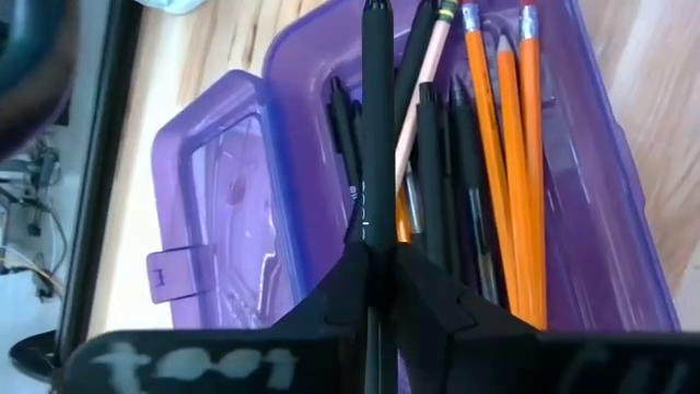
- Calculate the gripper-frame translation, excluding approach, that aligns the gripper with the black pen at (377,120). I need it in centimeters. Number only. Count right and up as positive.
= [-0.3, 4.3]
